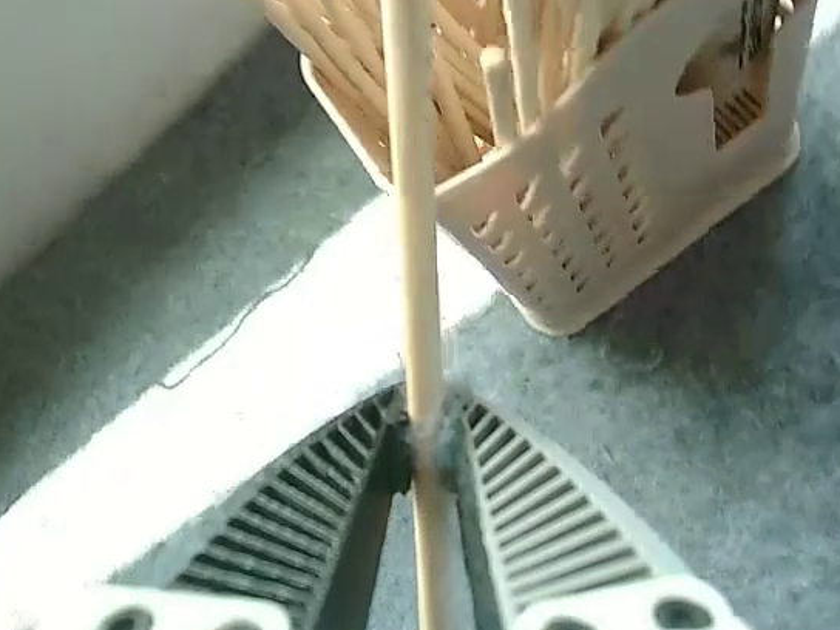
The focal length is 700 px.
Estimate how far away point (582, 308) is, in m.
0.311
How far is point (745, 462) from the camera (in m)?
0.280
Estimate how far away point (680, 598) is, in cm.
7.6
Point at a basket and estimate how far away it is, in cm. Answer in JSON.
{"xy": [644, 156], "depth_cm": 22.7}
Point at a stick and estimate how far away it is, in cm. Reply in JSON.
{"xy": [411, 136], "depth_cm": 10.5}
